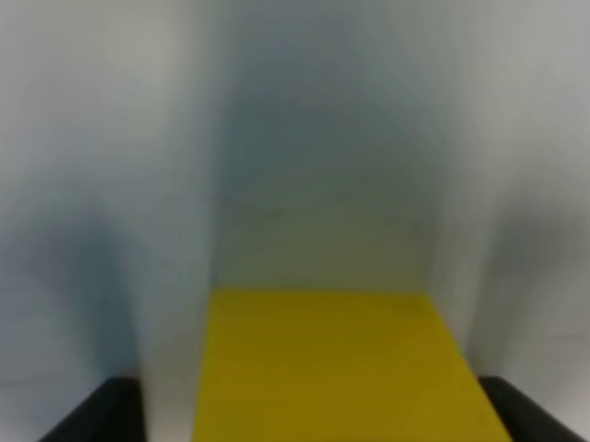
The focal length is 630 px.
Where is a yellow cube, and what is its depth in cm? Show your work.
Location: (334, 390)
Opposite edges: (199, 389), (481, 389)
Span in the image = 481 - 199 = 282 px
Actual span ≈ 4.3 cm
Distance = focal length · actual span / span in the image = 630 · 4.3 / 282 = 9.6 cm
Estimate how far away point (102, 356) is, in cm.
11.4
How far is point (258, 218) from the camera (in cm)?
10.4
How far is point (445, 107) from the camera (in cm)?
9.6
